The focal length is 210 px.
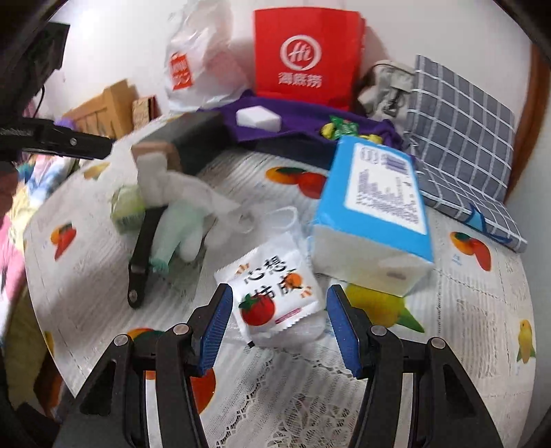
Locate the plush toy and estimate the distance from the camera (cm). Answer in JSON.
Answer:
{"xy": [179, 221], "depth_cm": 15.5}

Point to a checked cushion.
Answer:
[461, 145]

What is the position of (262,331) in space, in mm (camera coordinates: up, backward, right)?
(-60, -122, -11)

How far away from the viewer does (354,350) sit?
69 mm

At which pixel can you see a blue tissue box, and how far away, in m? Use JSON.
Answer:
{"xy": [379, 207], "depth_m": 0.137}

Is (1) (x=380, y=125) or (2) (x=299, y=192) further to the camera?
(1) (x=380, y=125)

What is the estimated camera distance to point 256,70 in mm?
388

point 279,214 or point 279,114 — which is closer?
point 279,214

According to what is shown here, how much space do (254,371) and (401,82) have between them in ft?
1.603

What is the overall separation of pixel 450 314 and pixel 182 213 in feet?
0.831

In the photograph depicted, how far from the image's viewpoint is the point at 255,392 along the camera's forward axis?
10.7 centimetres

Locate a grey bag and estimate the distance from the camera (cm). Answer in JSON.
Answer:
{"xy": [386, 86], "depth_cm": 31.3}

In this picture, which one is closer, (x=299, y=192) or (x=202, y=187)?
(x=202, y=187)

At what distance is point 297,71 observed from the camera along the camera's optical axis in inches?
13.96

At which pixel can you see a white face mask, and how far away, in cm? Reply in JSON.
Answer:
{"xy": [279, 217], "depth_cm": 18.3}

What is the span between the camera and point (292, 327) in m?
0.126

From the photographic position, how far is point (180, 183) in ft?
0.577

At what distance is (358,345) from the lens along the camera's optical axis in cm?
6.9

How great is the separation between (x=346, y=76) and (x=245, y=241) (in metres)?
0.390

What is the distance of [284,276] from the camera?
0.142 m

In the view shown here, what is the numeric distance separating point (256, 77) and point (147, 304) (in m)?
0.506

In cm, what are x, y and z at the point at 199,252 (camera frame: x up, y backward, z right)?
(-1.6, -17.6, -7.0)
